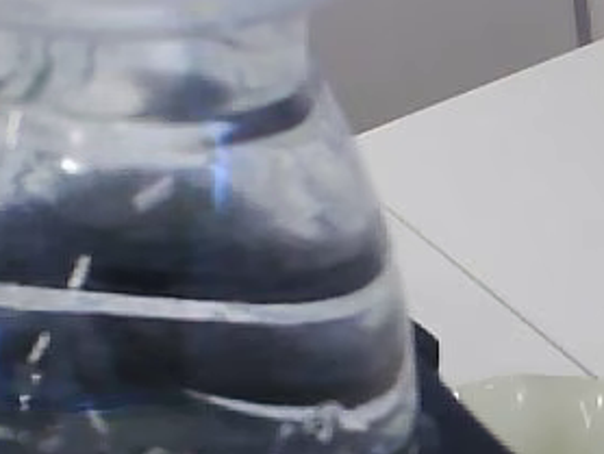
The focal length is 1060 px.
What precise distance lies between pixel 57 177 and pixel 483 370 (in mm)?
575

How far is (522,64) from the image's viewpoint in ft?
5.170

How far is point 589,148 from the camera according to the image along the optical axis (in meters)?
0.844

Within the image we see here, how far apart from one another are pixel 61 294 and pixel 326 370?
0.024m

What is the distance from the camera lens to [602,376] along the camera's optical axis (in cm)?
62.4

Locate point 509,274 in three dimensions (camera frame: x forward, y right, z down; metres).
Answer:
(0.723, 0.133, 0.030)

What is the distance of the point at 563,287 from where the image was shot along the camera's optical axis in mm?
702

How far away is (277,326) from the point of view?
0.092 metres

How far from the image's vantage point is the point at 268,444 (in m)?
0.093

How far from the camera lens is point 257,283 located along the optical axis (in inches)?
3.62

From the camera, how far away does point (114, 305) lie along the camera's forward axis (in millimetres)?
91

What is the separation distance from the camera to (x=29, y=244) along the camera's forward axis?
0.092 metres

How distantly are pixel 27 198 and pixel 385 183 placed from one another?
77.5cm

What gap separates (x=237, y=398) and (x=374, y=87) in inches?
57.52

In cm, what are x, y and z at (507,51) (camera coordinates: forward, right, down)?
(155.9, 29.1, -25.3)

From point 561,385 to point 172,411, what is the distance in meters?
0.476

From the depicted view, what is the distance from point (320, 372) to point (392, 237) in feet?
2.294

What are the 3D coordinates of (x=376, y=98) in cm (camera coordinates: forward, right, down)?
(154.3, 10.7, -18.4)
